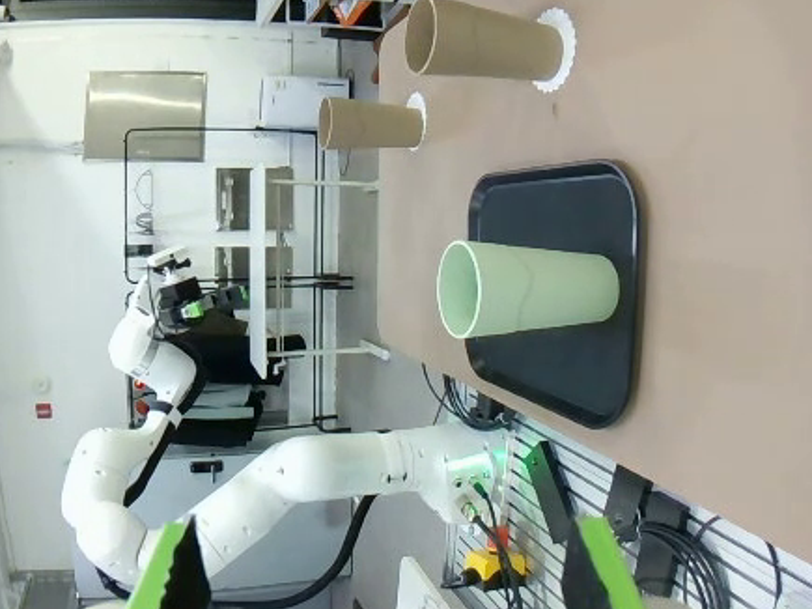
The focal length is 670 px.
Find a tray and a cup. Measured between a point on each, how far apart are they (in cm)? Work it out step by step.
Tray: pixel (574, 370), depth ~ 68.1 cm
Cup: pixel (495, 290), depth ~ 55.2 cm
Gap in the image plane ~ 13.9 cm
Depth gap = 68.1 - 55.2 = 12.9 cm
Total distance = sqrt(gap in the image plane**2 + depth gap**2) = sqrt(13.9**2 + 12.9**2) = 19.0 cm
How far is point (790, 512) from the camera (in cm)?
40.7
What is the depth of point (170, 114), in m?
4.166
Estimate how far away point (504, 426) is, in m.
1.106
